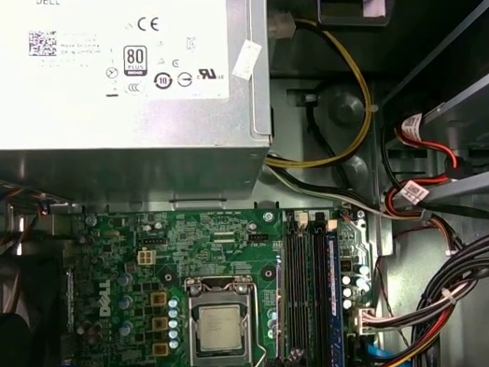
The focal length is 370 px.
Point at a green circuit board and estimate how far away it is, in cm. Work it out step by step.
Pixel: (133, 261)
Edges: (74, 328), (275, 328)
Apparent size = 275 - 74 = 201 px
Physical size ≈ 14.8 cm
Distance from the camera = focal length · physical size / apparent size = 370 · 14.8 / 201 = 27.2 cm
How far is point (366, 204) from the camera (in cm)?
28.2
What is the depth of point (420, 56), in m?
0.260
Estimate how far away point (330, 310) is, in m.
0.270
